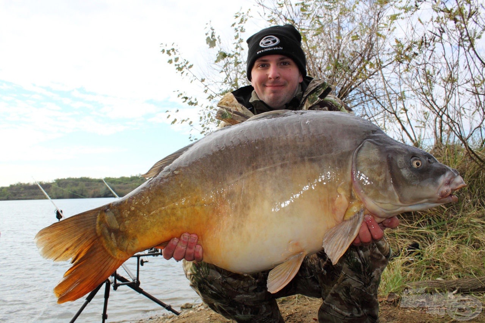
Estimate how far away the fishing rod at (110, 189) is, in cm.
397.5
